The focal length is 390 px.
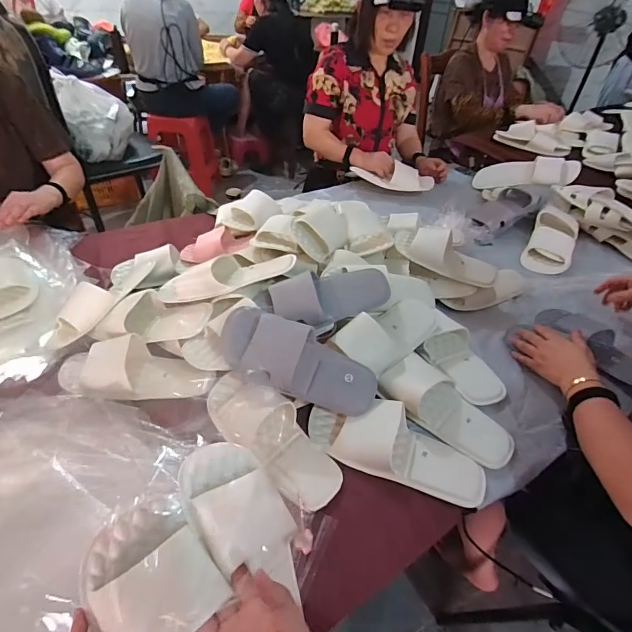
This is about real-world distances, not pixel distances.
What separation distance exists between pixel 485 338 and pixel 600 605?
444 millimetres

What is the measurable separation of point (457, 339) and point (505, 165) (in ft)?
2.342

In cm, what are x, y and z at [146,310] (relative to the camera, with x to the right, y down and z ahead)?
(-31.3, -1.0, 72.2)

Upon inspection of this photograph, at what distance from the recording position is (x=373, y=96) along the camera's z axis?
1215 millimetres

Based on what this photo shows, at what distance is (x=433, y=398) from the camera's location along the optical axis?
0.662m

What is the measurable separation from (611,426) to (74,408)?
0.742 meters

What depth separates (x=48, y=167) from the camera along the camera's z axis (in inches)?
41.48

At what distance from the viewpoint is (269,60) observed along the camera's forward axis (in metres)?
2.211

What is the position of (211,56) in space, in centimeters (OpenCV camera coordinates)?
(-61.3, -151.7, 228.6)

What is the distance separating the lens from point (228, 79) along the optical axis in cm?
232.9

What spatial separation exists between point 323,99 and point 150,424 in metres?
1.069

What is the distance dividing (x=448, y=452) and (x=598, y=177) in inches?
39.54

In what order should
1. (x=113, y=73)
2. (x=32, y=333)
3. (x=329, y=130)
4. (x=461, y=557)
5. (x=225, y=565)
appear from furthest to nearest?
(x=113, y=73), (x=329, y=130), (x=461, y=557), (x=32, y=333), (x=225, y=565)

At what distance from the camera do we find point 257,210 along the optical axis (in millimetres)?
952

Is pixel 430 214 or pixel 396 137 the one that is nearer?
pixel 430 214

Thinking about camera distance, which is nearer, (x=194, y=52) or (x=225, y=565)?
(x=225, y=565)

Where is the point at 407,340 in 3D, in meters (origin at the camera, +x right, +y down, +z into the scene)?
(0.160, 0.043, 0.684)

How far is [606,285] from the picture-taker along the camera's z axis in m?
0.794

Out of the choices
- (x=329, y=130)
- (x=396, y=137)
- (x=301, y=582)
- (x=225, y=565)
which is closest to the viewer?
(x=225, y=565)

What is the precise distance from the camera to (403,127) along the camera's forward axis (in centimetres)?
135.6

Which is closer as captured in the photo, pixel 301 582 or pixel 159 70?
pixel 301 582

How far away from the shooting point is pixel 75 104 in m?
1.613

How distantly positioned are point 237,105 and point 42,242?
1.943 m
